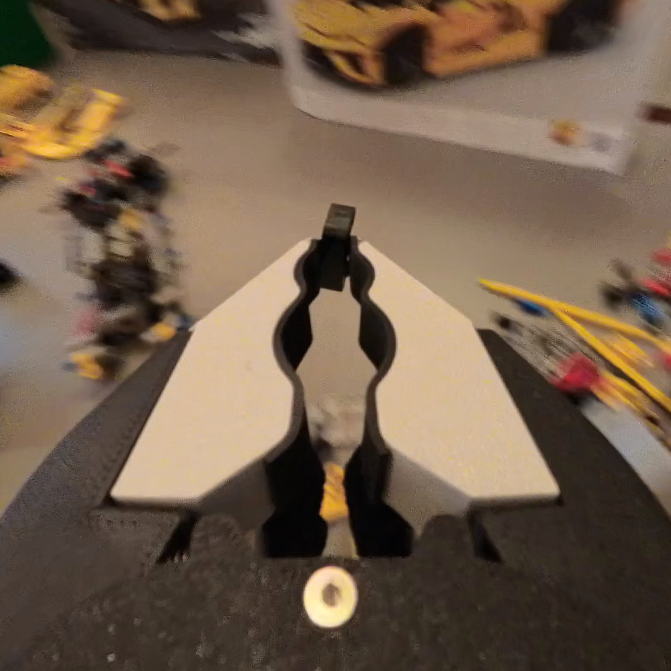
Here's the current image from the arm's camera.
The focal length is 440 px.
The range from the camera to the spot at [650, 101] is 304 mm.
From the lens, the spot at [273, 406] is about 79 mm away.
Between the spot at [40, 81] and the spot at [450, 307], the nearer to the camera turns out to be the spot at [450, 307].
